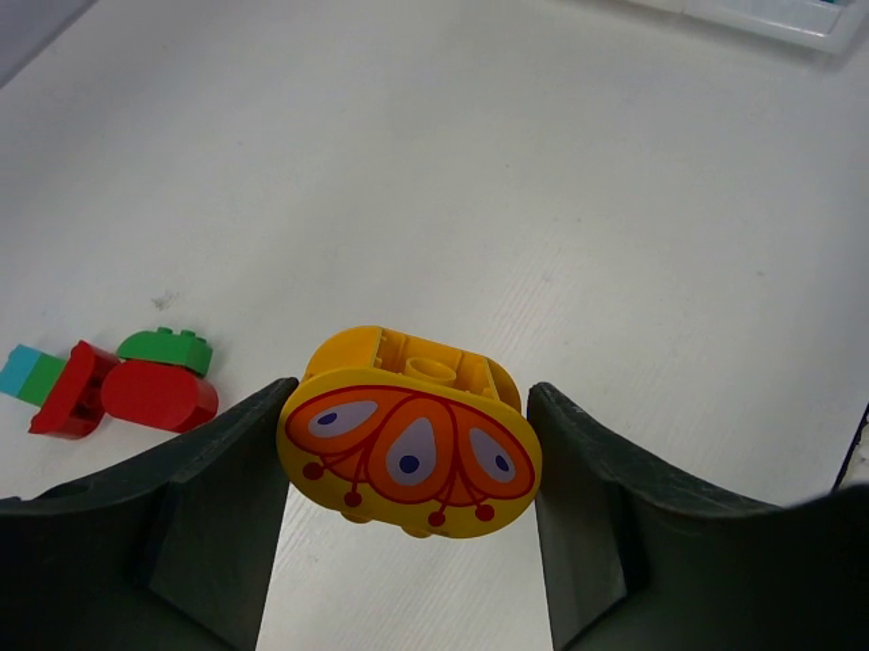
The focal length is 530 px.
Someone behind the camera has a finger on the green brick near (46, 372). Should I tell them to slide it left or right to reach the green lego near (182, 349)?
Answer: right
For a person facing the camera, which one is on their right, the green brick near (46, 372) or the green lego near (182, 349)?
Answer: the green brick
